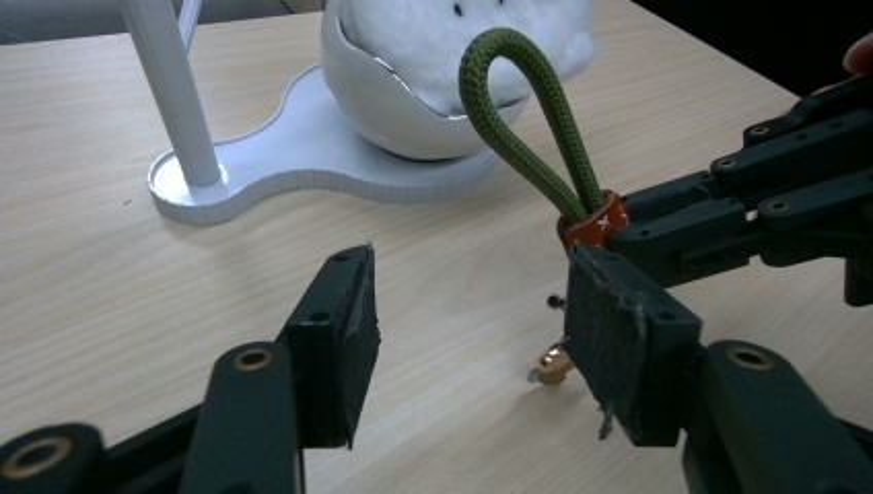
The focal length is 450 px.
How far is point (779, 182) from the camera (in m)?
0.148
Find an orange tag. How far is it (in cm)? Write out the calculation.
Location: (589, 231)
Edges: (565, 244), (622, 208)
Size in pixels = sqrt((622 - 565)^2 + (244 - 208)^2) = 67 px
True size: about 2.2 cm
Distance from the camera = focal length * true size / size in pixels = 450 * 2.2 / 67 = 14.8 cm
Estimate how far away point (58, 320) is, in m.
0.202
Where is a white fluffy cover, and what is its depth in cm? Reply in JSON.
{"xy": [416, 33], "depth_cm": 23.0}
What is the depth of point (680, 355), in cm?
7.1
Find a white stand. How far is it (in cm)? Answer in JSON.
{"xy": [303, 151], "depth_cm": 28.6}
